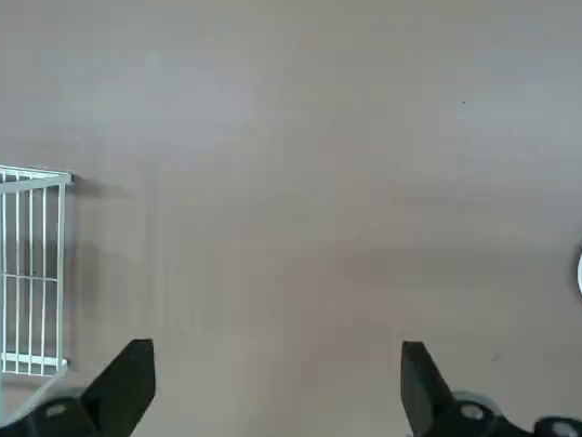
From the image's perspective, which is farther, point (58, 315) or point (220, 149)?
point (58, 315)

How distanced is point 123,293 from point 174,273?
3.43 inches

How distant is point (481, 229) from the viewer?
0.620 meters

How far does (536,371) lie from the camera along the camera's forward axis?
2.146 feet

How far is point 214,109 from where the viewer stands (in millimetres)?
604

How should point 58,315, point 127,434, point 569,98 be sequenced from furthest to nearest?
1. point 58,315
2. point 569,98
3. point 127,434

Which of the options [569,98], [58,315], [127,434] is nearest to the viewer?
[127,434]

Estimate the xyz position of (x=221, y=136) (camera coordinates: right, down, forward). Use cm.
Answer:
(-10.1, -11.9, 61.0)

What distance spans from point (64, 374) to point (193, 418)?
0.711 feet

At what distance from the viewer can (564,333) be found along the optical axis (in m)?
0.642

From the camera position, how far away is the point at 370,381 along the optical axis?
66.6cm

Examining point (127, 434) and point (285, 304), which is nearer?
point (127, 434)

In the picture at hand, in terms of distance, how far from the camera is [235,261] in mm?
640

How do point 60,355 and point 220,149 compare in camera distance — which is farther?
point 60,355

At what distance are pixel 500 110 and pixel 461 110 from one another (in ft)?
0.185

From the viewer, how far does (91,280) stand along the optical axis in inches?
25.70

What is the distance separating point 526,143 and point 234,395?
1.937 ft

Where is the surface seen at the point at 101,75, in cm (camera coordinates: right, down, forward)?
(-27.1, -20.6, 60.1)

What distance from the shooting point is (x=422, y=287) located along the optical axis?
0.637 m

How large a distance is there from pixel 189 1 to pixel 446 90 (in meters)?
0.382

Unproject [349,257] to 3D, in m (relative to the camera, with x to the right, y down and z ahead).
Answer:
(0.089, 0.059, 0.634)

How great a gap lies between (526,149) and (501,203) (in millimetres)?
86

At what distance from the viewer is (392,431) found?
0.679 m
